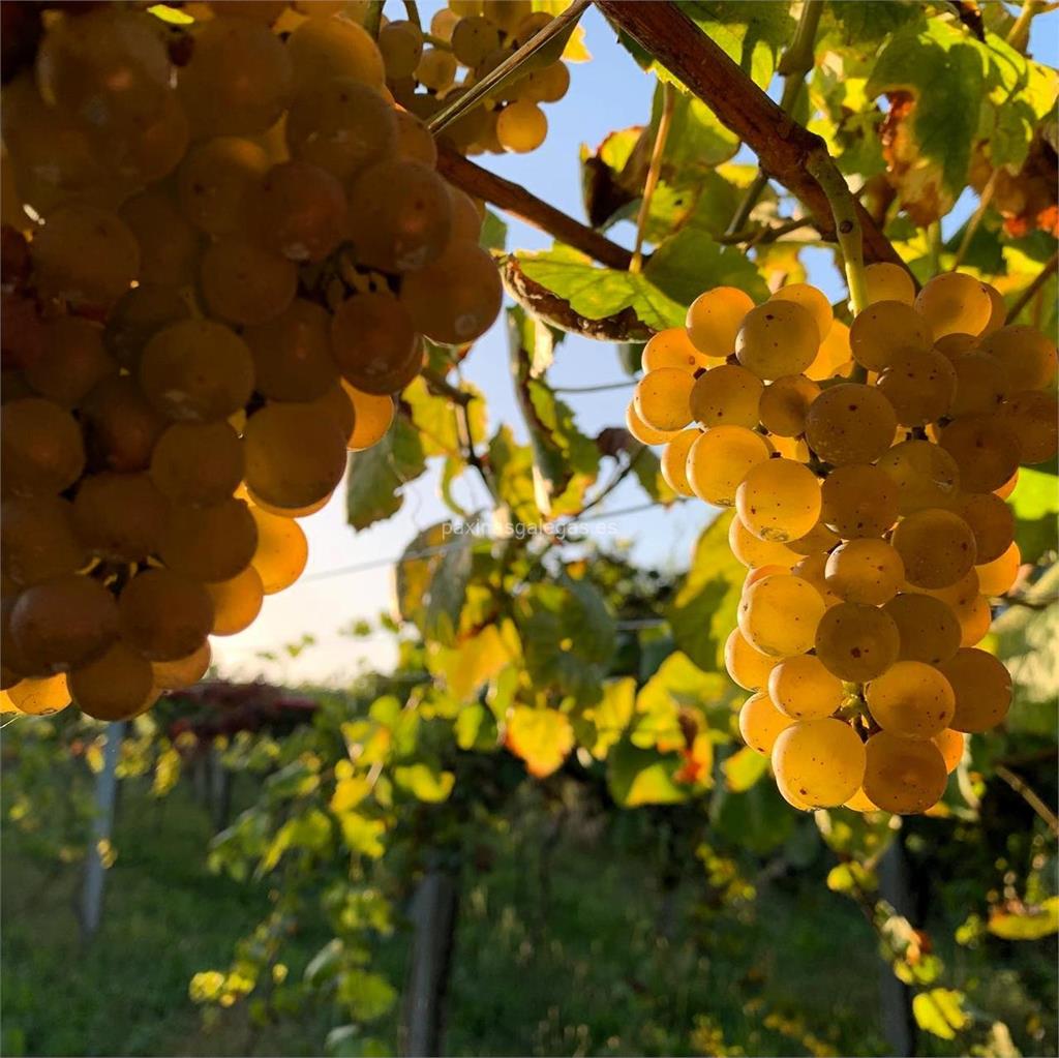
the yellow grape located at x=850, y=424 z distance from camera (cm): 23
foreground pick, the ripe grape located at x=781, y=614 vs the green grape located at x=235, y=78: green grape
